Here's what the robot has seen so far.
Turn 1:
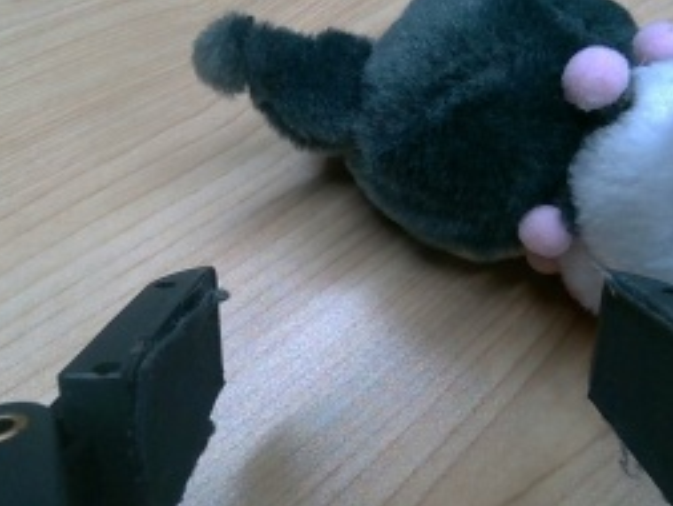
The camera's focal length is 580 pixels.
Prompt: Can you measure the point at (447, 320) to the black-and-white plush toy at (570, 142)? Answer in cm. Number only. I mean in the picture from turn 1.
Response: 5

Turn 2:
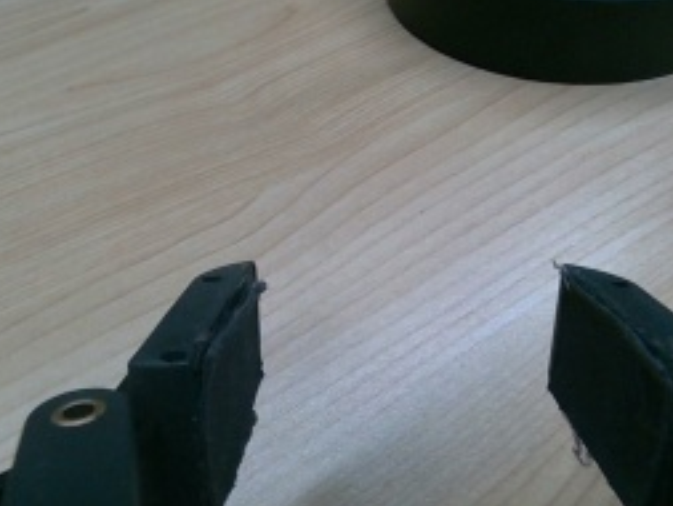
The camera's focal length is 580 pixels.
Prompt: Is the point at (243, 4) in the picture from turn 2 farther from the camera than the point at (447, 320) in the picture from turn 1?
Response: Yes.

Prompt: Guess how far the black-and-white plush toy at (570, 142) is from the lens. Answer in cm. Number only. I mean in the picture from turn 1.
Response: 11

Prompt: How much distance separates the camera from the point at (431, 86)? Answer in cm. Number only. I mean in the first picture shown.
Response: 11

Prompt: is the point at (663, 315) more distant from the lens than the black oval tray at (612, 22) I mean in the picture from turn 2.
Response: No.

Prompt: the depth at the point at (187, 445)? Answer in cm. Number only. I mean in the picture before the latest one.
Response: 8

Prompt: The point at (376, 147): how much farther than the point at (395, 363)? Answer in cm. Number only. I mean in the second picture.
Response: 5

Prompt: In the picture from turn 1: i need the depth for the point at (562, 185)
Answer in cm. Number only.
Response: 11

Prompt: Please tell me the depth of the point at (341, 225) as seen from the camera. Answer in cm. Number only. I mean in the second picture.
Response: 17

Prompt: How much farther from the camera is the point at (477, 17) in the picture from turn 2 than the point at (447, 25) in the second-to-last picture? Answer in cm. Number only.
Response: 9

